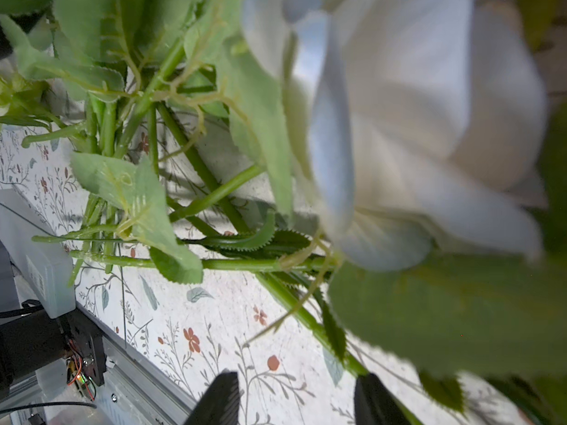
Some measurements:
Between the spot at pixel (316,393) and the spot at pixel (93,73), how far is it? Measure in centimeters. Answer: 18.0 cm
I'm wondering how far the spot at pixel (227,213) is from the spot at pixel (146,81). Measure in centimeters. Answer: 7.2 cm
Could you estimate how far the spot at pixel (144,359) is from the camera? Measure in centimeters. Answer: 28.9 cm
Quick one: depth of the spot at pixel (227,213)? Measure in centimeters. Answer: 17.0 cm
